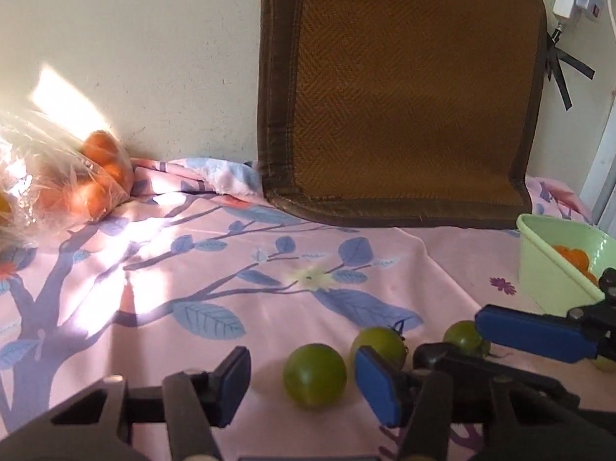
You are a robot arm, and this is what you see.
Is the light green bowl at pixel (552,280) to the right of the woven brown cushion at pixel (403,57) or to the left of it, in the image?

right

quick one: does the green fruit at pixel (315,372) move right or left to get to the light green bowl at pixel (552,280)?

right

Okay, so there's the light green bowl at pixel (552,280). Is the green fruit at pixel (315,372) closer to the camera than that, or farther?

closer

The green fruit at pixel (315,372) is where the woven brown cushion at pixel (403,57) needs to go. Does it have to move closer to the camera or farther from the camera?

closer

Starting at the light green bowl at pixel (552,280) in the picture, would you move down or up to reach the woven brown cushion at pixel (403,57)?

up

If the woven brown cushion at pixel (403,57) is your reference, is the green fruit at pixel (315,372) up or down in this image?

down

